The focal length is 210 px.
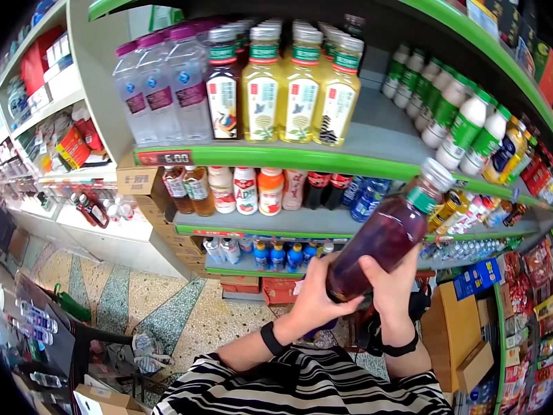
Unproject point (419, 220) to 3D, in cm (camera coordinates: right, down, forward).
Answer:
(16.8, 1.5, 20.9)

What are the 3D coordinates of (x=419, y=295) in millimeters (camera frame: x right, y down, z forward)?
(657, 412, 761)

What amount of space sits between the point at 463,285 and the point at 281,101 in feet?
5.025

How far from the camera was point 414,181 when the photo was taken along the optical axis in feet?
0.657

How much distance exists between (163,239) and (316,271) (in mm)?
897

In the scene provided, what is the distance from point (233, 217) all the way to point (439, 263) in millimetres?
1102

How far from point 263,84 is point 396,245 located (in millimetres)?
287

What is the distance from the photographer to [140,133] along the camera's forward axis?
333mm

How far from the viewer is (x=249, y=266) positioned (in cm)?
88.4

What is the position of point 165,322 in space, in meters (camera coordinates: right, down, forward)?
(-0.752, 0.764, 1.124)

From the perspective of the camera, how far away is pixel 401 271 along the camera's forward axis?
0.237 meters

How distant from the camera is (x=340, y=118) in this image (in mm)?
322

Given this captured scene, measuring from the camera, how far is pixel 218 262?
0.875 m

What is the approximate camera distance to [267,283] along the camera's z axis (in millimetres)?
1117

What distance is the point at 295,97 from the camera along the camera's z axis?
0.298 metres

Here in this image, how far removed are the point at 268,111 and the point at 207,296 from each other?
1317 mm

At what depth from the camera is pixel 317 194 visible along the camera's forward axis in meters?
0.611

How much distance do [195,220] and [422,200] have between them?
0.609 m
